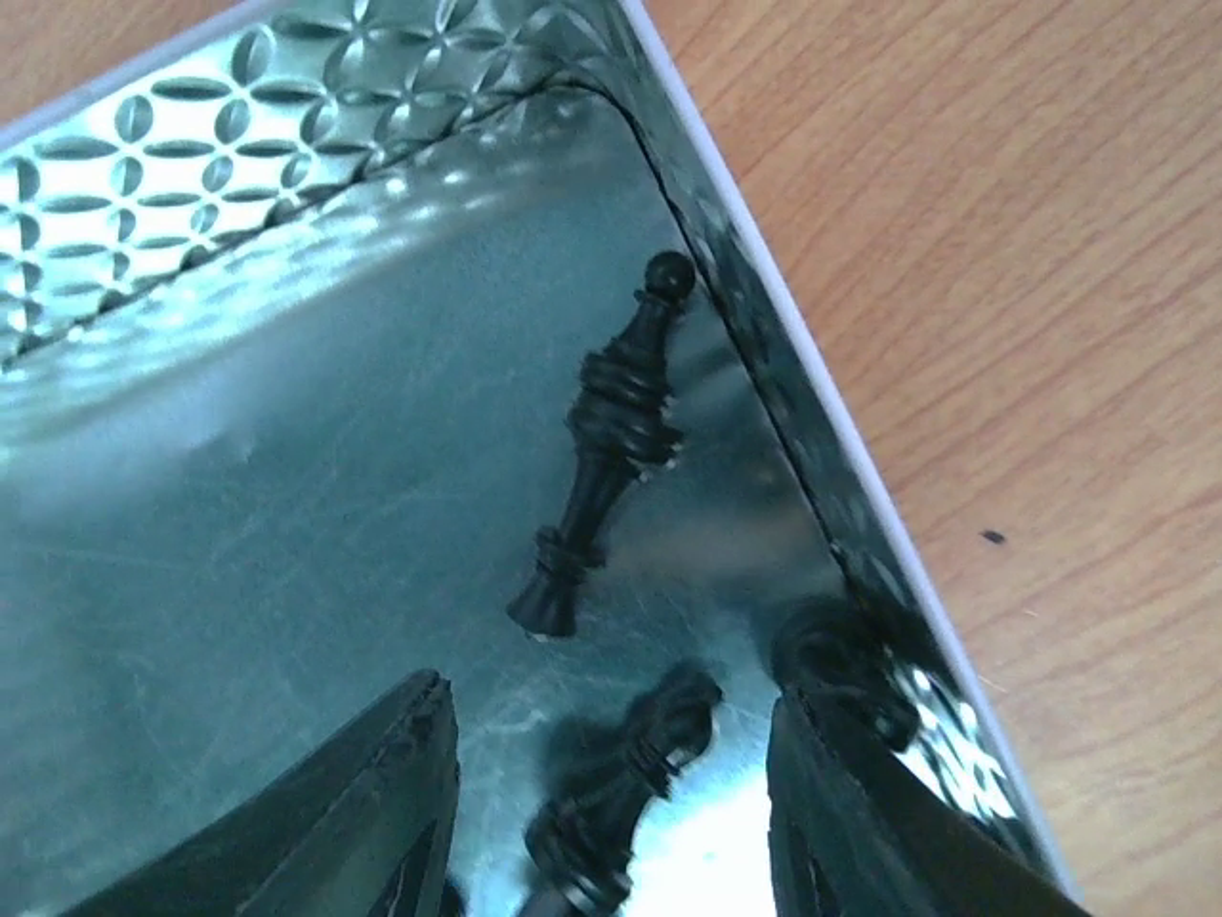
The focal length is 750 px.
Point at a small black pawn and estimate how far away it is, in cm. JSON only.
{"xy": [617, 415], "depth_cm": 11.1}
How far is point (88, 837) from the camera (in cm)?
13.5
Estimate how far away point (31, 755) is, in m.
0.136
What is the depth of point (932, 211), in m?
0.125
